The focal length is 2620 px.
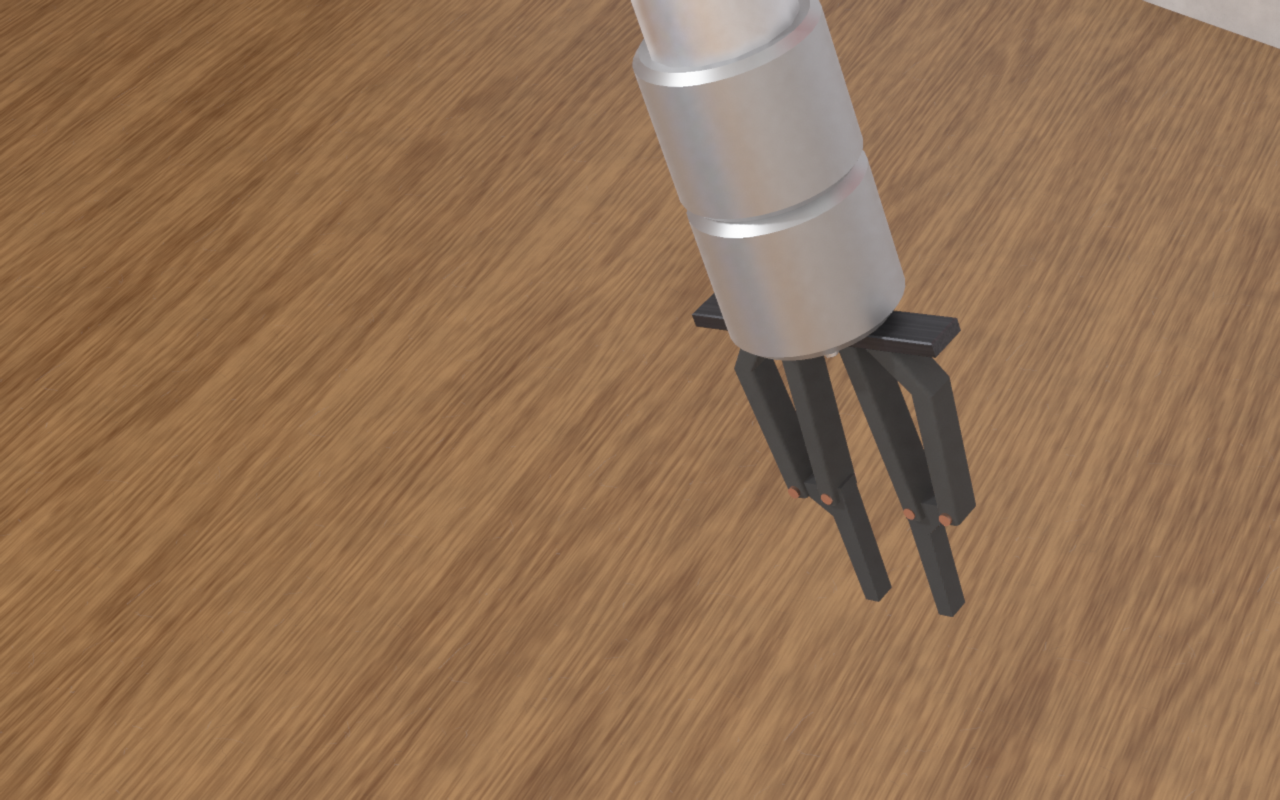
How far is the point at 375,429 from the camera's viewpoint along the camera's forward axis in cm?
260.0

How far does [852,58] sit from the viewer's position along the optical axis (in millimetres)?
3284

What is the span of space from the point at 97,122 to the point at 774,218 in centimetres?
256.6

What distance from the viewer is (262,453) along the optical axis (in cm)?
257.7

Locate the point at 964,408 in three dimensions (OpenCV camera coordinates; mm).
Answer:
(316, 8, 2553)

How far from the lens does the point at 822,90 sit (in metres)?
0.824

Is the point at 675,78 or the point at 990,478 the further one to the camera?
the point at 990,478

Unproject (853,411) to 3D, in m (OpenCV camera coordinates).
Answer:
(0.209, 0.011, 2.564)

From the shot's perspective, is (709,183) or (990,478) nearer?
(709,183)

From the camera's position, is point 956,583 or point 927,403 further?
point 956,583

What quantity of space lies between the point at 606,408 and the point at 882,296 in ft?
5.723

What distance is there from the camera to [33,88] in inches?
133.47

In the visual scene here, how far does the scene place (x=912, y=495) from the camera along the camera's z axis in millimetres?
905

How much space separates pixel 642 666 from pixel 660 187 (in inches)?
35.85

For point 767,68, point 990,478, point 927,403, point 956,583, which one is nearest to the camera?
point 767,68

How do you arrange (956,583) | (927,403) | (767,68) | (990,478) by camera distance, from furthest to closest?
(990,478) > (956,583) > (927,403) > (767,68)

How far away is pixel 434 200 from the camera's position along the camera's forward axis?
9.931ft

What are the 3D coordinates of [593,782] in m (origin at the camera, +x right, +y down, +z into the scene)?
(-0.037, 0.307, 2.107)

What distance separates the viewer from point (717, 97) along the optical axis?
812 millimetres

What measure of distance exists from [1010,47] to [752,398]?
242.7 cm

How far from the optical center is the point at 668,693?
7.217 ft

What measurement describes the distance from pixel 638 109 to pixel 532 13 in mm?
354

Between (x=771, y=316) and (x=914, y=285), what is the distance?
1.933m
